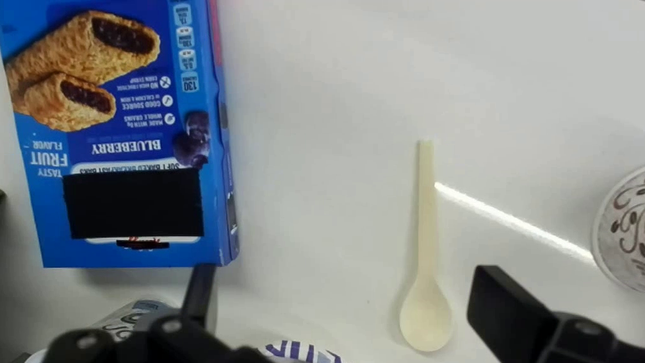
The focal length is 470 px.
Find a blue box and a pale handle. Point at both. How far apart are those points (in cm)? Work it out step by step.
Blue box: pixel (114, 59), depth ~ 30.1 cm
Pale handle: pixel (427, 204), depth ~ 32.3 cm
Offset across the image ~ 22.8 cm
Depth offset = 32.3 - 30.1 = 2.2 cm
Total distance = sqrt(offset across the image**2 + depth offset**2) = sqrt(22.8**2 + 2.2**2) = 22.9 cm
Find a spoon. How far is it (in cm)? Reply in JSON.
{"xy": [424, 310], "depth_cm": 34.3}
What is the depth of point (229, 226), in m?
0.33
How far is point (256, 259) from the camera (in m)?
0.36
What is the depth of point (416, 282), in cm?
33.9
